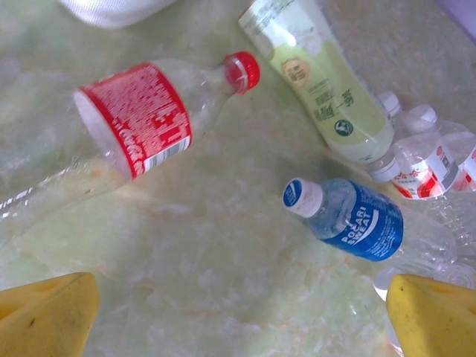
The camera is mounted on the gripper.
fingertip-to-blue-capped bottle near x=349, y=216 lateral offset - Right: 3.5 in.
fingertip aim correction toward the red cap near x=245, y=61 - Right: 0.1 in / up: 1.6 in.
distance from camera to the red cap near x=245, y=61 - 8.9 in.
depth to the blue-capped bottle near x=349, y=216 - 9.6 in.
